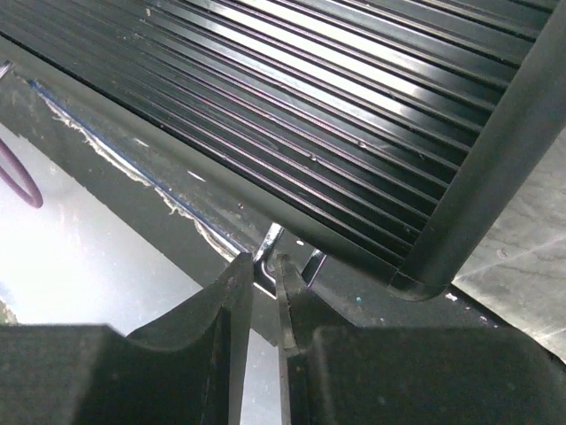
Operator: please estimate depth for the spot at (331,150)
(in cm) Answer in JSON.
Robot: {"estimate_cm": 10.4}
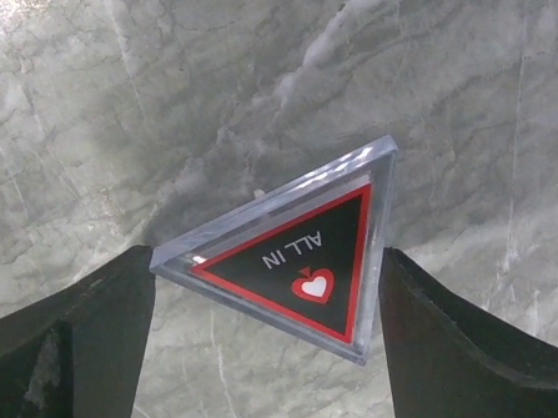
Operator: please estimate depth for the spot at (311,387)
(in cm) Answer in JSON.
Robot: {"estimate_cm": 18.3}
